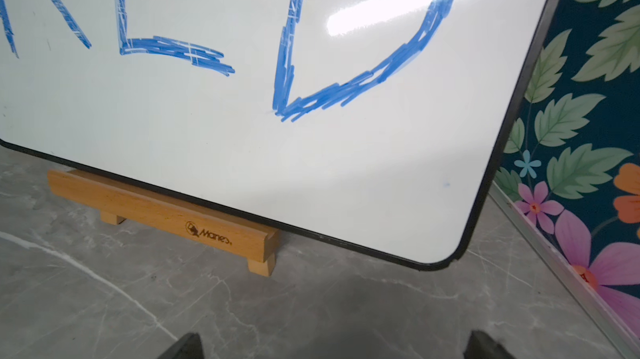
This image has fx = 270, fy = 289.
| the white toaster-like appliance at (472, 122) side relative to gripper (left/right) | not visible |
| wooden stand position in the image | (164, 210) |
